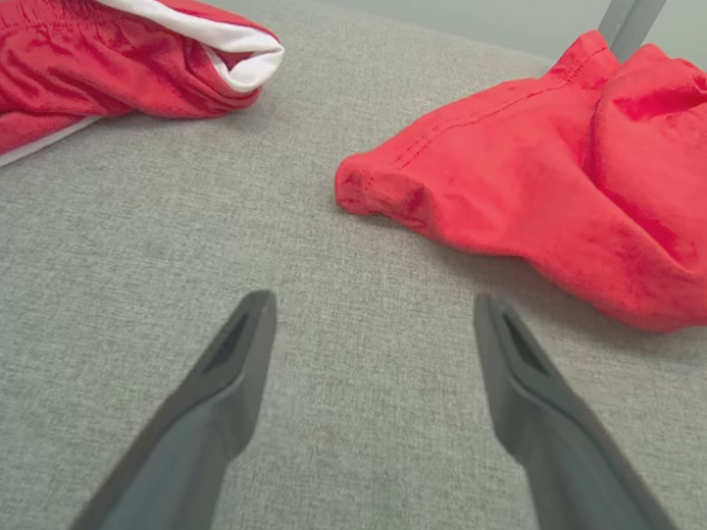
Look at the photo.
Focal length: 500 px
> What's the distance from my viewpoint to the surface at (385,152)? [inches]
8.8
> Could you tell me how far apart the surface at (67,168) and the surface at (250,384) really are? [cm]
16.9
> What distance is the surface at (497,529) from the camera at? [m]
0.143
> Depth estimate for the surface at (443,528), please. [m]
0.141
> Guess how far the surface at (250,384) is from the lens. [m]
0.085
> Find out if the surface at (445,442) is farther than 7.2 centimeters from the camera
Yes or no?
Yes.
